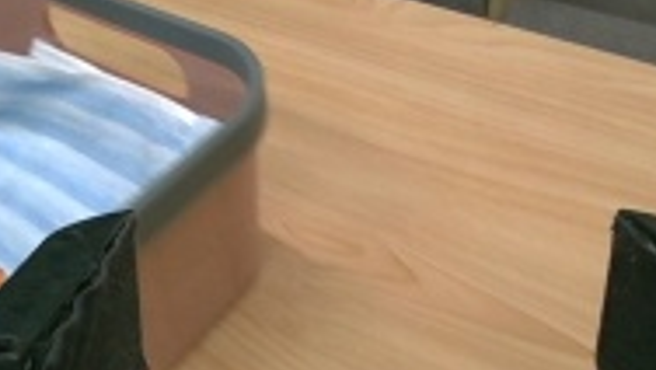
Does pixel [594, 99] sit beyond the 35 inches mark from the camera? no
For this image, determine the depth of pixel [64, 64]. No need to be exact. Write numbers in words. twelve inches
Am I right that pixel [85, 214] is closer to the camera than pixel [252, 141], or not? no
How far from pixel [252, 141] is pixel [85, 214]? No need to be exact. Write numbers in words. four inches
